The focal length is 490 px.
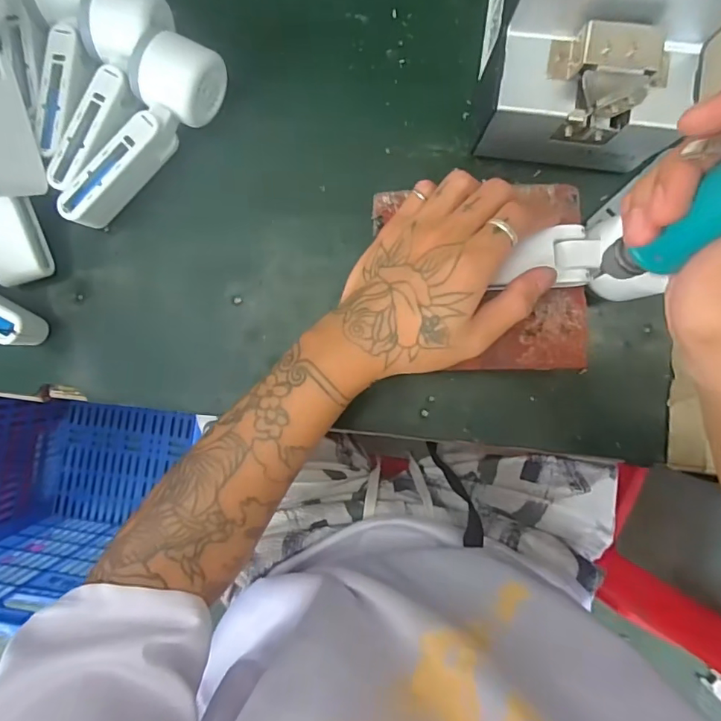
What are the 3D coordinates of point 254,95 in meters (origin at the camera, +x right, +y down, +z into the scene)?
(-0.088, -0.220, 0.383)

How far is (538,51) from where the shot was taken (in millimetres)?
302

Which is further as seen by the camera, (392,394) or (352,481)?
(352,481)

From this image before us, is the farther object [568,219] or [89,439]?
[89,439]

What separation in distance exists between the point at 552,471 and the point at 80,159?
531 mm

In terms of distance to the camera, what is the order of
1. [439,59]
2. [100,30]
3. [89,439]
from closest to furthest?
1. [100,30]
2. [439,59]
3. [89,439]

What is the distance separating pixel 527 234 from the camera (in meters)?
0.30

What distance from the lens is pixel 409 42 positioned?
0.38m

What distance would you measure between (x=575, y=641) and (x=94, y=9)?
1.831 ft

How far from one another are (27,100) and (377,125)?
27.1cm

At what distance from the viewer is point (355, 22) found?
1.257ft

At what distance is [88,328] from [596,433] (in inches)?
16.02

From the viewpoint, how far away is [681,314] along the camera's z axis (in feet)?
0.72

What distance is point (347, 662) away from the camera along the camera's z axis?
11.84 inches

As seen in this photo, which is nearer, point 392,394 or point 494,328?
point 494,328

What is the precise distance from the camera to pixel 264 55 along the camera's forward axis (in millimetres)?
383

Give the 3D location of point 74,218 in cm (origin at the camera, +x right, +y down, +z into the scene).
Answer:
(-21.4, -10.7, 34.8)

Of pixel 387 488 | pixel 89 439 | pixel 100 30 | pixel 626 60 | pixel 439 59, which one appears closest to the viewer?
pixel 626 60

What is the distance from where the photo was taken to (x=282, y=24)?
382mm

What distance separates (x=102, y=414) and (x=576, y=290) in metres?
1.09

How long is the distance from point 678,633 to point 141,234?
3.212 ft

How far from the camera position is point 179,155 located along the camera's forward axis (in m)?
0.38

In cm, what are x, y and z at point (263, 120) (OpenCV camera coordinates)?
(-8.1, -19.9, 38.4)
